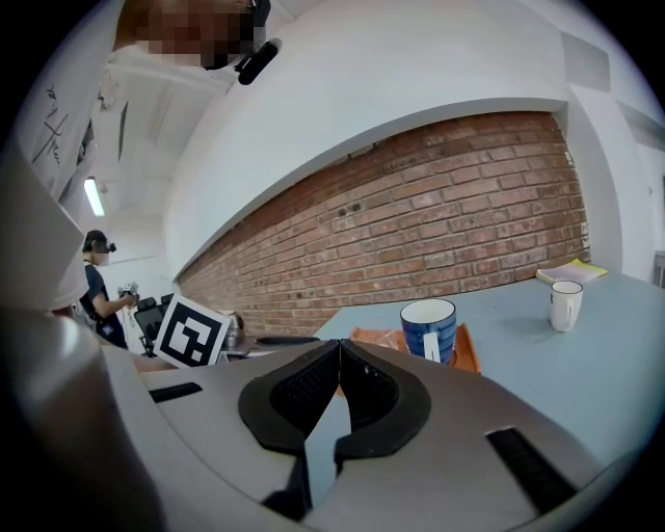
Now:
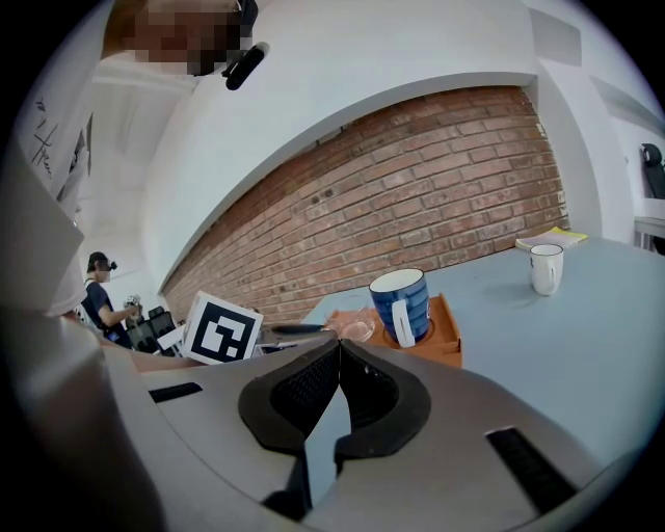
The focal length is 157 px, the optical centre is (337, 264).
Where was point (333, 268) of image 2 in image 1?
[352, 281]
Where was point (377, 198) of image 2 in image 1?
[404, 217]
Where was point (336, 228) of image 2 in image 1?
[360, 242]
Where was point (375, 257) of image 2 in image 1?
[396, 275]
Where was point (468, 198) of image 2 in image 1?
[494, 225]
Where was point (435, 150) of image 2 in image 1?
[466, 173]
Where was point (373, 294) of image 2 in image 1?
[404, 322]
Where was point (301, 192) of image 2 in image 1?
[329, 203]
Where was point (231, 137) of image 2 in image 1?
[263, 142]
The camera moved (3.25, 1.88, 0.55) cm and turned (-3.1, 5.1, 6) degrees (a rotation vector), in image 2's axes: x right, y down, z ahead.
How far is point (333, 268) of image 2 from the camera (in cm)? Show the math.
In image 1: (352, 281)
Lens distortion: small
With the camera's turn undone = (352, 281) rotated by (3.1, -5.1, -6) degrees = (339, 271)
Shift in x = 339 - 333 = 6 px, too small to triangulate
Estimated depth ≈ 71.7 cm
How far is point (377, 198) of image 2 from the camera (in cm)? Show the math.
In image 1: (404, 217)
Lens distortion: small
With the camera's turn undone = (404, 217) rotated by (3.1, -5.1, -6) degrees = (384, 203)
Shift in x = 384 - 377 = 7 px, too small to triangulate
Estimated depth ≈ 57.2 cm
